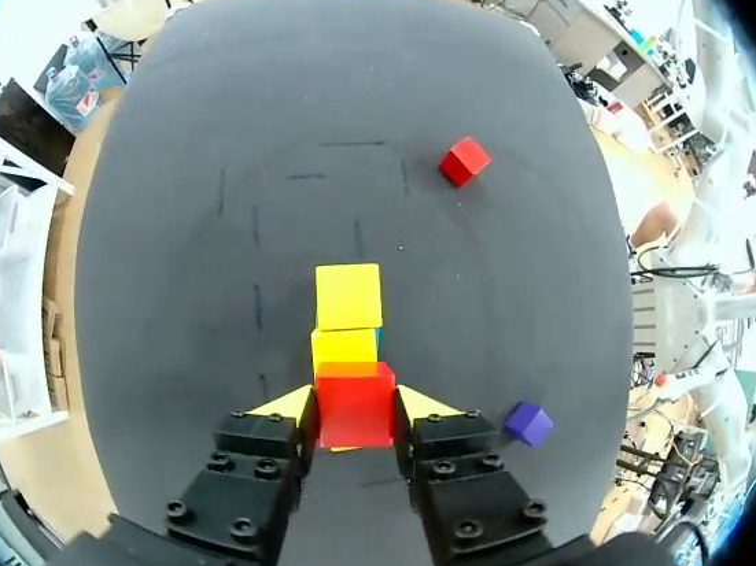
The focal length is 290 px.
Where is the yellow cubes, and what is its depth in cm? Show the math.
Position in the image: (350, 296)
Endpoints: (346, 265), (349, 330)
Size in the image = sqrt((349 - 346)**2 + (330 - 265)**2) = 65 px
Actual size ~ 3.0 cm
Depth = focal length * actual size / size in the image = 290 * 3.0 / 65 = 13.4 cm
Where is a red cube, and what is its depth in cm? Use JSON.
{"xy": [354, 404], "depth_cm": 10.4}
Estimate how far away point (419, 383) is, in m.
0.22
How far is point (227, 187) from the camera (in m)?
0.23
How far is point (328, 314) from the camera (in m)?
0.13
